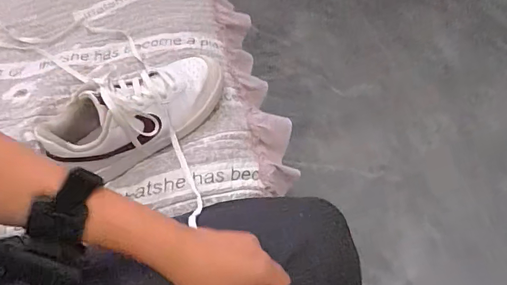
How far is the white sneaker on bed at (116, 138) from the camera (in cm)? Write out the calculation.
Endpoints: (52, 158), (215, 61)
Physical span: about 24.5 cm
Apparent span = sqrt((215 - 52)^2 + (158 - 61)^2) = 190 px
Focal length: about 400 px
Depth = focal length * physical span / apparent span = 400 * 24.5 / 190 = 51.6 cm
